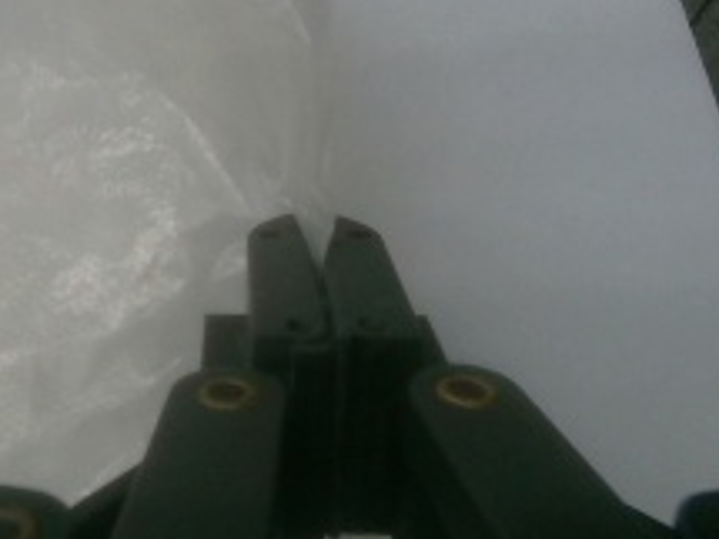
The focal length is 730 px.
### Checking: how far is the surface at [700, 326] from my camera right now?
12 cm

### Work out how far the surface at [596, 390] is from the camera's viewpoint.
12 cm

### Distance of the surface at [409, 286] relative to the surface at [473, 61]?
5 cm

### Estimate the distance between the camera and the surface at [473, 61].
14 cm

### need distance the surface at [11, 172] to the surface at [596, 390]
12 cm

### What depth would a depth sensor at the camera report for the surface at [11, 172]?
14 cm

